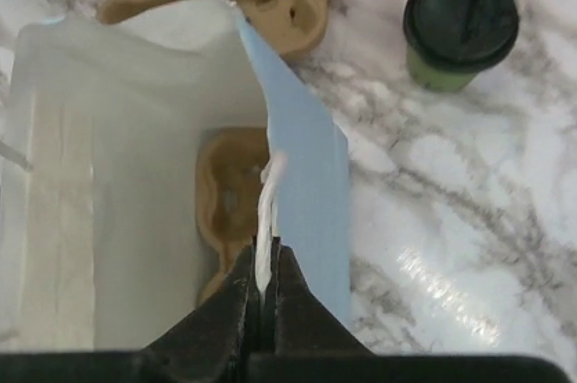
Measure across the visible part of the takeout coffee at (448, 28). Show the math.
Physical size ≈ 8.6 cm
Edges: (403, 28), (518, 28)
Size in pixels = 518 - 403 = 115 px
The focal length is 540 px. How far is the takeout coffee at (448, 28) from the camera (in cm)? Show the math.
Depth = focal length · physical size / size in pixels = 540 · 8.6 / 115 = 40.4 cm
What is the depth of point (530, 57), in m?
0.53
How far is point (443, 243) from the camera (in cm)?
50.9
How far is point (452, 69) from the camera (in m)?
0.42
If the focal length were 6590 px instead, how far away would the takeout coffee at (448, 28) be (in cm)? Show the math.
Depth = focal length · physical size / size in pixels = 6590 · 8.6 / 115 = 492.8 cm
